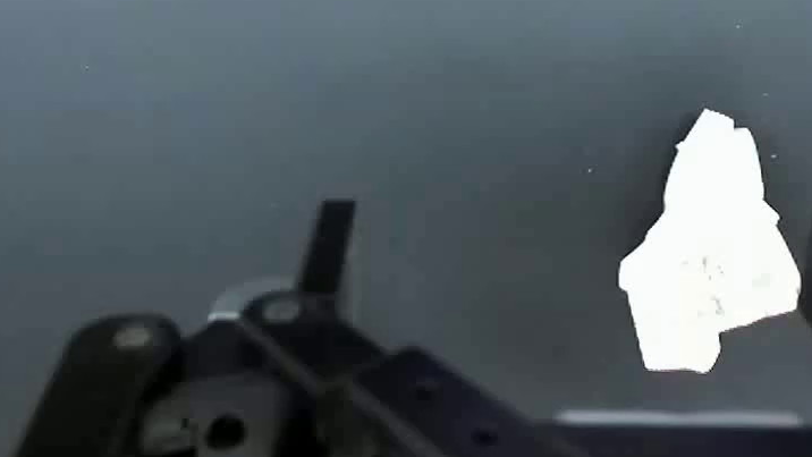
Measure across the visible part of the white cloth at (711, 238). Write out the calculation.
Physical size ≈ 11.2 cm
Edges: (619, 270), (777, 217)
Apparent size = sqrt((777 - 619)^2 + (270 - 217)^2) = 167 px
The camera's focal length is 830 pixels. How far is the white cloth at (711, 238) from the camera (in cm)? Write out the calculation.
Distance from the camera = focal length * physical size / apparent size = 830 * 11.2 / 167 = 55.7 cm
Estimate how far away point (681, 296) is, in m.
0.571
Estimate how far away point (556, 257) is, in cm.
60.7
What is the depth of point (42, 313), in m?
0.706
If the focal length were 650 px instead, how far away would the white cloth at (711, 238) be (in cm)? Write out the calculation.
Distance from the camera = focal length * physical size / apparent size = 650 * 11.2 / 167 = 43.6 cm
